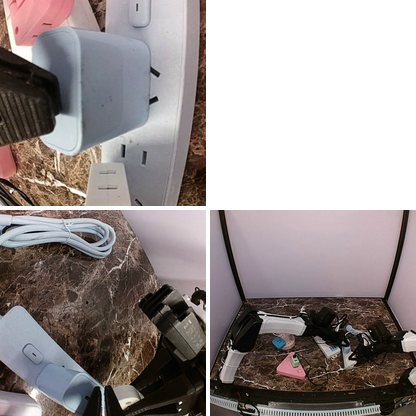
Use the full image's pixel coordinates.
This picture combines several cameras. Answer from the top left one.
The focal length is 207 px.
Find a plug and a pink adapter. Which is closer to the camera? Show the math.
Plug: at (94, 88), depth ≈ 6.3 cm
Pink adapter: at (40, 3), depth ≈ 10.0 cm
Comparison: 6.3 < 10.0
Closer: plug
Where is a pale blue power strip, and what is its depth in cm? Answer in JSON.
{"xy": [166, 112], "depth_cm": 8.7}
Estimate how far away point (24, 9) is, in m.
0.112
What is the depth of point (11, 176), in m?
0.302
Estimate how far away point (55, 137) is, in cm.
7.0
